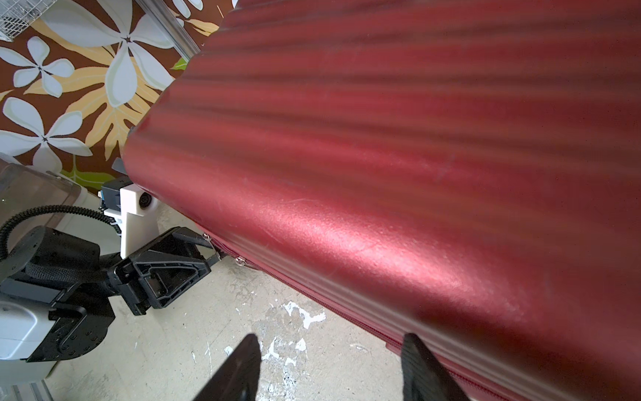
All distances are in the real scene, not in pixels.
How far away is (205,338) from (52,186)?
376mm

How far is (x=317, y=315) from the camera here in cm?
33.6

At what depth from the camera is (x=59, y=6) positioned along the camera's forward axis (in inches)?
20.25

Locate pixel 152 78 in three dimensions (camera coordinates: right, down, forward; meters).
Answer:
(-0.438, -0.297, 0.672)

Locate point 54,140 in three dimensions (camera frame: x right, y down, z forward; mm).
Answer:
(-564, -119, 549)

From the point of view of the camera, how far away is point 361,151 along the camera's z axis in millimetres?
109

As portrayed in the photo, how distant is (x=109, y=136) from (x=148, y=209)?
18.24 inches

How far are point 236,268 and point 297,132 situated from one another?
35.1 centimetres

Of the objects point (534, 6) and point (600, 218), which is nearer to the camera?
point (600, 218)

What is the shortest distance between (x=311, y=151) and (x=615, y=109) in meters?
0.104

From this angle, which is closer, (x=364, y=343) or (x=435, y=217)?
(x=435, y=217)

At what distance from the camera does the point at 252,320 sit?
37.0 cm

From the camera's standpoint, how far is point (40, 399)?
1.485ft

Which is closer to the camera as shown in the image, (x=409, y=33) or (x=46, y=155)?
(x=409, y=33)

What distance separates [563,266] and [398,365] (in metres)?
0.261

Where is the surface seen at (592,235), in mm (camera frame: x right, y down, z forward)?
(77, 9, 68)

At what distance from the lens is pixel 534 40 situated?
9.1 centimetres

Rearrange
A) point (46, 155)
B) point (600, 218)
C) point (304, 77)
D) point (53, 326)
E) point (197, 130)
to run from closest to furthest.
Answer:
point (600, 218) → point (304, 77) → point (197, 130) → point (53, 326) → point (46, 155)

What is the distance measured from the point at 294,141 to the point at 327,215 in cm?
4.3

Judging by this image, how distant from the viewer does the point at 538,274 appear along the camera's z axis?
0.071 meters

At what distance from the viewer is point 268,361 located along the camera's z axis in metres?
0.334

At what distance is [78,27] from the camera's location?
0.542 metres

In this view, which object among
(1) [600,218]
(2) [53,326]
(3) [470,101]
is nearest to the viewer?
(1) [600,218]
